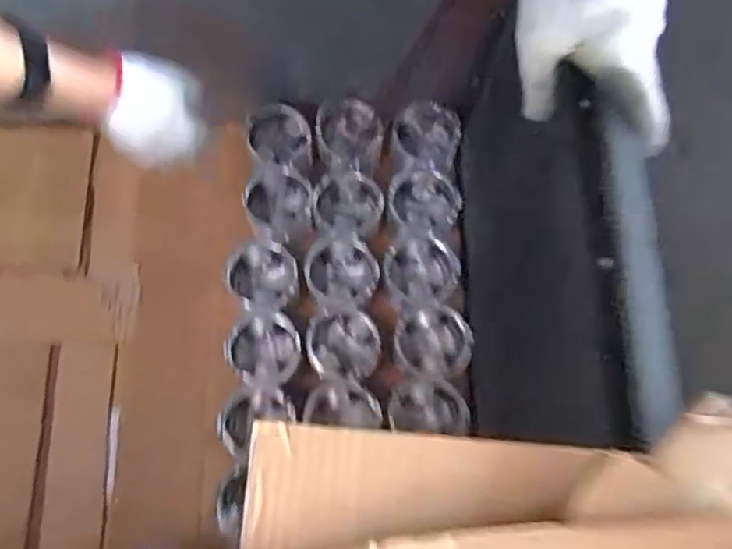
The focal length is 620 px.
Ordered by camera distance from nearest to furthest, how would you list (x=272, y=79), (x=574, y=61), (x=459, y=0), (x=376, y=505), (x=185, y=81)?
(x=376, y=505)
(x=574, y=61)
(x=185, y=81)
(x=459, y=0)
(x=272, y=79)

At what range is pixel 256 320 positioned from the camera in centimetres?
80.9

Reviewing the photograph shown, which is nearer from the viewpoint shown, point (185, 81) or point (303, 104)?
point (185, 81)

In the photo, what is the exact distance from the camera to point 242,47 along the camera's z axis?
31.12 inches

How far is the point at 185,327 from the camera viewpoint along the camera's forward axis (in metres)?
0.88

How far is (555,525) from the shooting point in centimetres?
32.7

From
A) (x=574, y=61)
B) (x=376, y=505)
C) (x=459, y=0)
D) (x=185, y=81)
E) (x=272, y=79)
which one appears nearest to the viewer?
(x=376, y=505)

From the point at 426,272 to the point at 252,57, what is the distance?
36.5 cm

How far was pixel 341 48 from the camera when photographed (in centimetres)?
81.7

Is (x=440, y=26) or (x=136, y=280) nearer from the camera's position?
(x=440, y=26)

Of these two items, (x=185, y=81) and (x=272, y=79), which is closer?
(x=185, y=81)

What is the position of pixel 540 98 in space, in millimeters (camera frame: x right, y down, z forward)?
(126, -127, 453)

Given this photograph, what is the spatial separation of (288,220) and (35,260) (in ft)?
1.24

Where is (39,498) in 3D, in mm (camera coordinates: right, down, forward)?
(-431, 296, 801)

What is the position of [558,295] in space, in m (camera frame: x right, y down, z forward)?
(0.224, 0.025, 0.734)

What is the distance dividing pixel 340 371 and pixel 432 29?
1.456ft

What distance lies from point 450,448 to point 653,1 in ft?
1.07

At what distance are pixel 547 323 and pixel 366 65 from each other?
40.7 centimetres

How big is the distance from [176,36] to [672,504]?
70.2 centimetres

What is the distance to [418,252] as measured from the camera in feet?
2.77

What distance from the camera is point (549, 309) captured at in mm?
742

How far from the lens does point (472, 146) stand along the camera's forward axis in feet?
2.71

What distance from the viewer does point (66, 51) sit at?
1.665 feet
